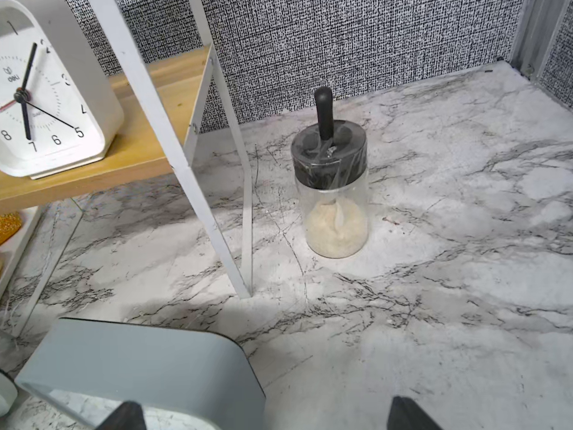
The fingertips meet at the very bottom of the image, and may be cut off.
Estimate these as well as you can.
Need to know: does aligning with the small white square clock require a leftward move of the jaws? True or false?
True

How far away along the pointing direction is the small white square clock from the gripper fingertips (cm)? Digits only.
15

